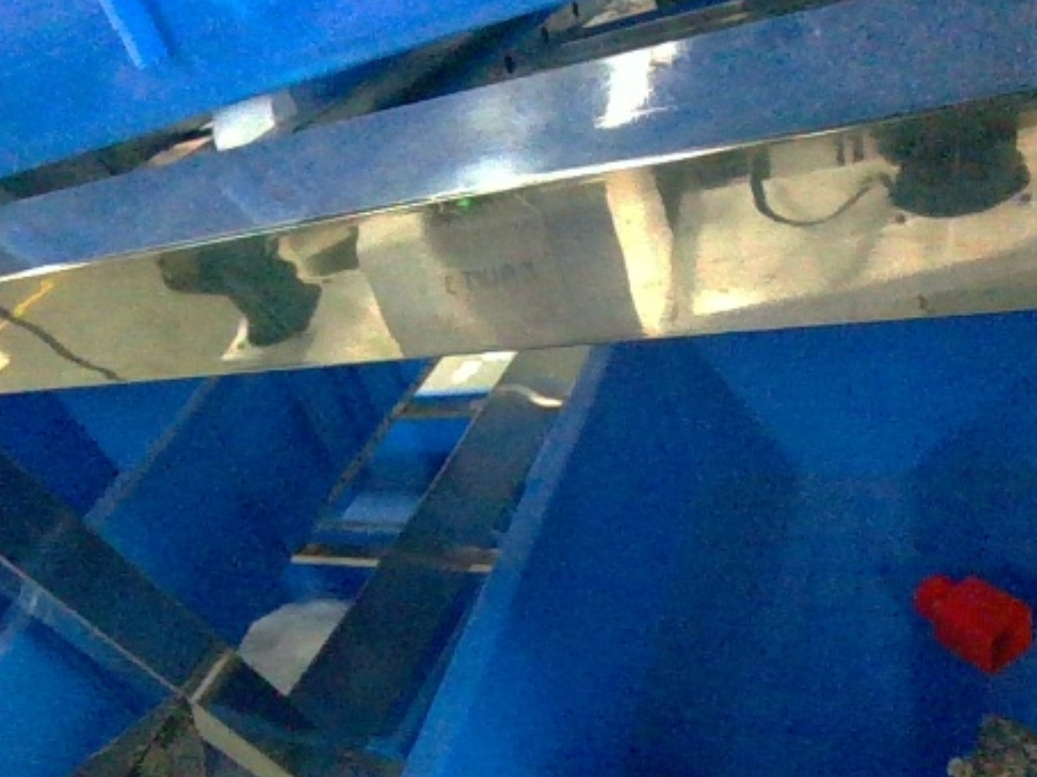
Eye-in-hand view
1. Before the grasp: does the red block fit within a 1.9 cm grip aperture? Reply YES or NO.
NO
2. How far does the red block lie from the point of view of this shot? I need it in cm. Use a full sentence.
From the lens, the red block is about 48.8 cm away.
